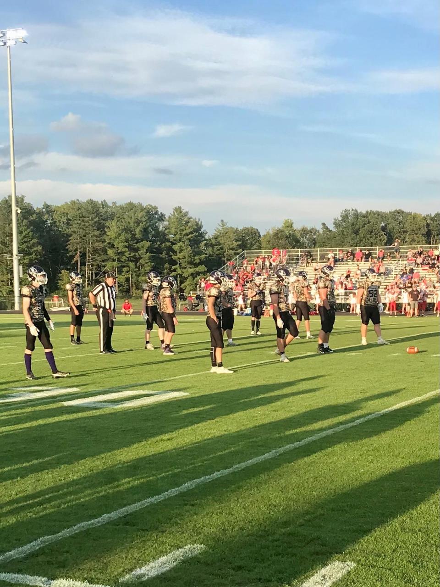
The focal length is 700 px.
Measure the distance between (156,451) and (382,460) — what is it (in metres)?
2.03

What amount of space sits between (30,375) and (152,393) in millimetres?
2821

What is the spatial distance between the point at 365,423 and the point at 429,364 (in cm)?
548

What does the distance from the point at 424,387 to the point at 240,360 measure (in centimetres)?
495

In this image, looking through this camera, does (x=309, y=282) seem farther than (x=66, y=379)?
Yes

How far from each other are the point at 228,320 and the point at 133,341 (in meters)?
3.72

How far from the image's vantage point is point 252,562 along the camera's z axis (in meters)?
3.89

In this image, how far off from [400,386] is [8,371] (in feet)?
22.8

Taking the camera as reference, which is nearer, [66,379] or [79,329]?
[66,379]

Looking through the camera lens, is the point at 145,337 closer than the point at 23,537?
No

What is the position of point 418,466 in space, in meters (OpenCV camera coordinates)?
(1.63, 1.42, 5.74)

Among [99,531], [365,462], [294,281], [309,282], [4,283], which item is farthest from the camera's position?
[4,283]

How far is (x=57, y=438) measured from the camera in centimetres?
709

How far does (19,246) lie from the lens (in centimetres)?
7669

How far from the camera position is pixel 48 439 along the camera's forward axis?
7062 mm

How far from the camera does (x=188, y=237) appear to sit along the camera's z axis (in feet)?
262

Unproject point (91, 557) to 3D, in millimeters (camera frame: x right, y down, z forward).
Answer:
(-732, 1505, 3998)

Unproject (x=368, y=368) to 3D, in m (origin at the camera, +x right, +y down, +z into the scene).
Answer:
(2.59, 1.30, 12.23)

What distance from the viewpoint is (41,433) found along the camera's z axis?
289 inches

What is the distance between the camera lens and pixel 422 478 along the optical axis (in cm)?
540

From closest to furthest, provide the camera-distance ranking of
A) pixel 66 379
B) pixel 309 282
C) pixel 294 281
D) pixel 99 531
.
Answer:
1. pixel 99 531
2. pixel 66 379
3. pixel 294 281
4. pixel 309 282

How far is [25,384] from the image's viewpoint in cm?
1098

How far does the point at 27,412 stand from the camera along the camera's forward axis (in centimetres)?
860
